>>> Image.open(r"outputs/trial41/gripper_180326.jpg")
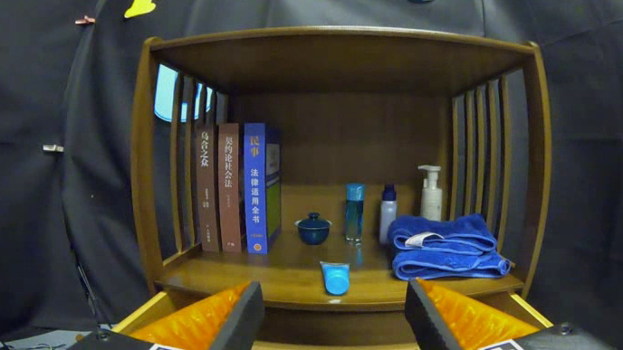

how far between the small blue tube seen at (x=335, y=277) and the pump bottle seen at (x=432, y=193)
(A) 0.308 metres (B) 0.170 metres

(A) 0.308 metres

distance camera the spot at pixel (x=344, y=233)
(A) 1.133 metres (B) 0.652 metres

(B) 0.652 metres

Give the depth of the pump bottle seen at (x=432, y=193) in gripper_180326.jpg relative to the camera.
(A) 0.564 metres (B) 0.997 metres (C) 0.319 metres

(A) 0.564 metres

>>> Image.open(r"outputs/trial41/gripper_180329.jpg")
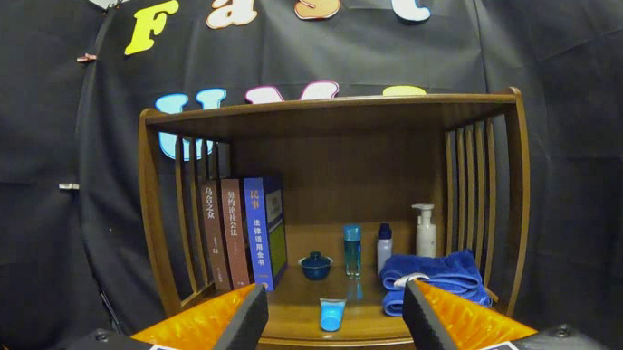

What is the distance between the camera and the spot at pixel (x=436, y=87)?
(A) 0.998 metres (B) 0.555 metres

(A) 0.998 metres

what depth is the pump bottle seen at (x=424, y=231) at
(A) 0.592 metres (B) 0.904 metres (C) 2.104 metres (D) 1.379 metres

(A) 0.592 metres

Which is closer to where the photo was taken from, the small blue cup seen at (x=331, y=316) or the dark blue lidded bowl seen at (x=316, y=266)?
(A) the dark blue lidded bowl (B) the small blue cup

(B) the small blue cup

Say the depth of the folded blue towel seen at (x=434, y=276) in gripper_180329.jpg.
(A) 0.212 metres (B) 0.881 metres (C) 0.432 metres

(C) 0.432 metres

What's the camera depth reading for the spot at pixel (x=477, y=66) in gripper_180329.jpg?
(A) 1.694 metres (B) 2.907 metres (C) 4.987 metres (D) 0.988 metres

(D) 0.988 metres

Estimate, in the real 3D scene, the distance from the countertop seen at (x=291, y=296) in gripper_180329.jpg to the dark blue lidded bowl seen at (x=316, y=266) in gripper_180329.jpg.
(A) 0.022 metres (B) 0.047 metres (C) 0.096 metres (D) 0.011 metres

(C) 0.096 metres

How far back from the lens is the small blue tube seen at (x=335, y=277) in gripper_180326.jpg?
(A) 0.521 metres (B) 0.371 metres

(B) 0.371 metres

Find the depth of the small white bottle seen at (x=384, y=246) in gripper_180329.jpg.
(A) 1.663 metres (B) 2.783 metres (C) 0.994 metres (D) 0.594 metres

(D) 0.594 metres

